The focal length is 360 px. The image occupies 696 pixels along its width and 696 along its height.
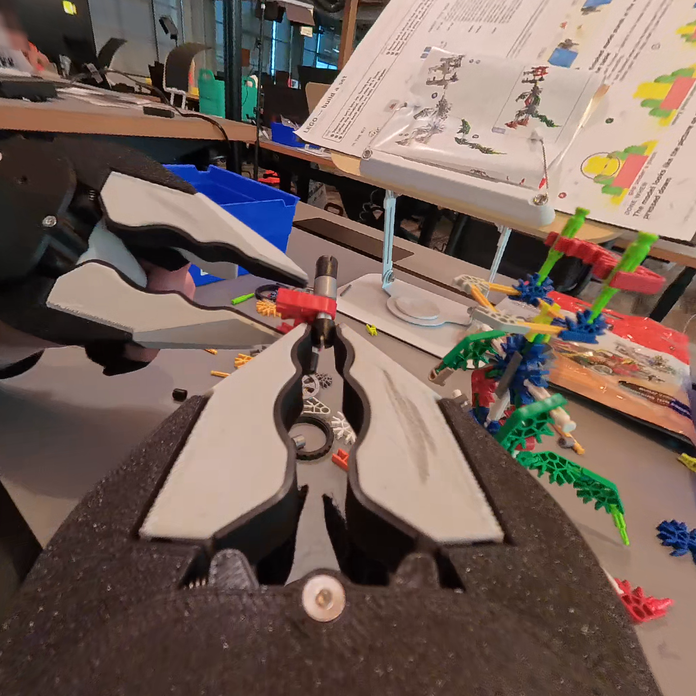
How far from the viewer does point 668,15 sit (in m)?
0.387

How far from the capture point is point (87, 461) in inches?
9.16

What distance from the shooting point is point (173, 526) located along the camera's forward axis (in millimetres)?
61

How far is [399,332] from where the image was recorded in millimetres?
456

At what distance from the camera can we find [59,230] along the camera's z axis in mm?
156

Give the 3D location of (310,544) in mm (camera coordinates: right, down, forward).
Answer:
(-23, 122, 217)

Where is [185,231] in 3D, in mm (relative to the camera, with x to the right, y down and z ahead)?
(-73, -52, 160)

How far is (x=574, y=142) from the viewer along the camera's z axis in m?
0.372

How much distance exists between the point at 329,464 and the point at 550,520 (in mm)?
218

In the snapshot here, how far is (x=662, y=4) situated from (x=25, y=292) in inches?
23.44

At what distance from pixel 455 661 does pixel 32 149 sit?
23.5cm

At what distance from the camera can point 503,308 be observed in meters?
0.573

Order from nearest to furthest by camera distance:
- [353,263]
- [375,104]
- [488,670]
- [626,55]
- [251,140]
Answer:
[488,670] < [626,55] < [375,104] < [353,263] < [251,140]

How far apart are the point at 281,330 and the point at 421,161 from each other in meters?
0.332

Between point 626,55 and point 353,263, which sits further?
point 353,263

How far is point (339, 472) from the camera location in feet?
0.875

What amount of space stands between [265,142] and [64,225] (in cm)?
247.8

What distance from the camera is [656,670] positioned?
198mm

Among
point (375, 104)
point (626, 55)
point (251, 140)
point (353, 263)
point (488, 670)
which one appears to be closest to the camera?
point (488, 670)

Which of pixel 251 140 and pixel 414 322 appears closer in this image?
pixel 414 322

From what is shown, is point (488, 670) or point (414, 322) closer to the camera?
point (488, 670)

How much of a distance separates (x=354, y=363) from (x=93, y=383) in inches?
11.20

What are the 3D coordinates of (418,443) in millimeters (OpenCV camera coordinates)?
(16, 22, 82)
